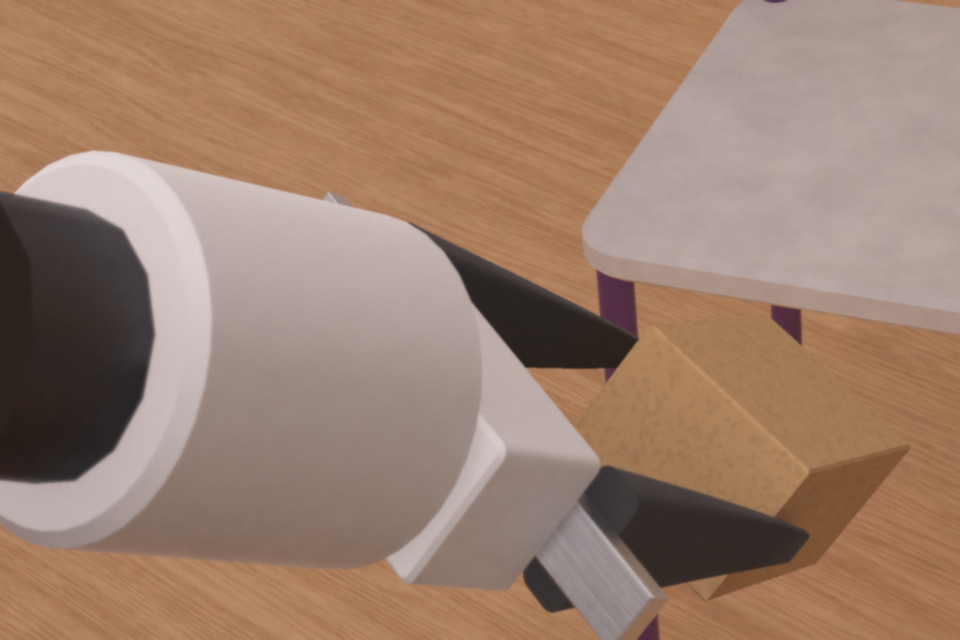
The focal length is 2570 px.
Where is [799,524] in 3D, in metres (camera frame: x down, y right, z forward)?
(0.049, 0.077, 0.622)

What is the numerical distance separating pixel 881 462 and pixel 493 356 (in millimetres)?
140

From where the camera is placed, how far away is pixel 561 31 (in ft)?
10.19

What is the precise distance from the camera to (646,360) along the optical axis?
2.007 feet

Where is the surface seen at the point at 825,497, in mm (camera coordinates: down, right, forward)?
(43, 84, 622)

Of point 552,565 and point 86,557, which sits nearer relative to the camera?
point 552,565

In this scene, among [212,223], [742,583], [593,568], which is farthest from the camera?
[742,583]

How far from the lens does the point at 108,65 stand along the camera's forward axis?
3.14 meters

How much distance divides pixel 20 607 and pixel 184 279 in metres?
1.91

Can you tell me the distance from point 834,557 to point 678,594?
0.14 m

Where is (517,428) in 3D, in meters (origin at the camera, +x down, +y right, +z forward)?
(0.022, 0.008, 0.520)

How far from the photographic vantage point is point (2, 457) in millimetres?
451

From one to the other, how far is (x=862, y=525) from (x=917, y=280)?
1.783 ft

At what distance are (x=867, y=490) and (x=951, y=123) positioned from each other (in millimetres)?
1359

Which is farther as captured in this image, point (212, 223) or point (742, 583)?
point (742, 583)

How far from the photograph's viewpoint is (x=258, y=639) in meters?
2.25

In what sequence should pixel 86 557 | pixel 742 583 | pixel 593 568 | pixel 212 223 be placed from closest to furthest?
pixel 212 223, pixel 593 568, pixel 742 583, pixel 86 557

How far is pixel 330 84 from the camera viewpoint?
3.05 metres

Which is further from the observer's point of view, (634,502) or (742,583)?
(742,583)

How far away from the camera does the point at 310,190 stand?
2.86 metres

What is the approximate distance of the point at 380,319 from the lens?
19.30 inches

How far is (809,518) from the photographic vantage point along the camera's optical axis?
625 millimetres

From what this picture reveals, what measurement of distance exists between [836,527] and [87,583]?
1750mm
